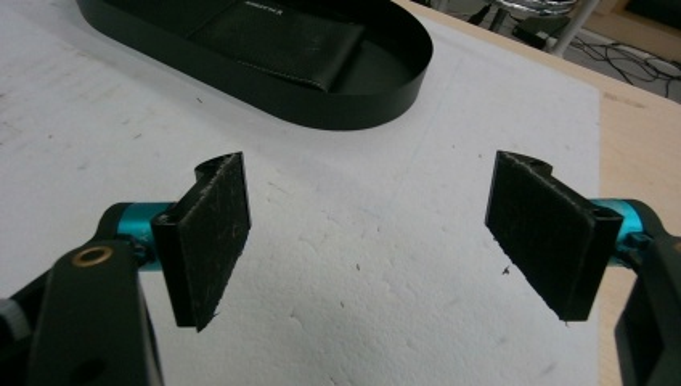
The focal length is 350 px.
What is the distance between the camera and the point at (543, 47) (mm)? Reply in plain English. Close to 1627 mm.
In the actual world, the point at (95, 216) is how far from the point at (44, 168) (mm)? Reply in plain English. The distance is about 45 mm.
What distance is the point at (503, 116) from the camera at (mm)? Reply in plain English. I'd say 267 mm.
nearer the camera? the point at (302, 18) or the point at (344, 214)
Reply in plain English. It's the point at (344, 214).
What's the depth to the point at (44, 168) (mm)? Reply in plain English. Close to 180 mm.
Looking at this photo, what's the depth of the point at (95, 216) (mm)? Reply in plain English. The camera is 168 mm from the point at (95, 216).
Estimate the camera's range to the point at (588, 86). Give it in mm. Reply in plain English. It's roughly 316 mm from the lens.
